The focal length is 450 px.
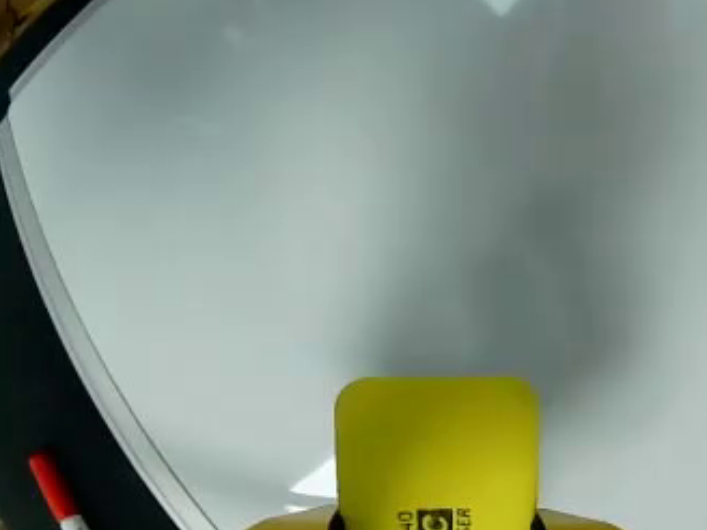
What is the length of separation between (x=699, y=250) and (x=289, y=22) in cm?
21.3

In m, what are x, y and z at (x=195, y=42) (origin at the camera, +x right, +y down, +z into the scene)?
(-0.085, -0.115, 0.205)

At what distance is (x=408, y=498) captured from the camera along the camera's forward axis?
89 mm

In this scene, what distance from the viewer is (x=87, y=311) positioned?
192 mm

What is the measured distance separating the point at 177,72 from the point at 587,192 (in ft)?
0.652

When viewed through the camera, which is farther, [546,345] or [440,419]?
[546,345]

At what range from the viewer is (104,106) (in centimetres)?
20.9

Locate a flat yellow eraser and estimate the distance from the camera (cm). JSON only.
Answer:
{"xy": [432, 513], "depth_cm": 8.6}

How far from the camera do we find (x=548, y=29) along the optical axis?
0.176 meters

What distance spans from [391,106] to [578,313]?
4.43 inches

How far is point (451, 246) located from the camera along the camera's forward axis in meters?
0.169

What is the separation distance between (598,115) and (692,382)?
0.399 ft

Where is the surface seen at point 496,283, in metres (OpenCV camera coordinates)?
(0.053, 0.006, 0.164)

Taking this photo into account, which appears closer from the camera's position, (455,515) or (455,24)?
(455,515)

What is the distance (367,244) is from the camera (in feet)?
0.571

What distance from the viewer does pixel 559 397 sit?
0.154 metres

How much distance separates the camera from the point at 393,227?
17.3cm

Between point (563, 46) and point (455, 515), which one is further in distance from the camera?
point (563, 46)
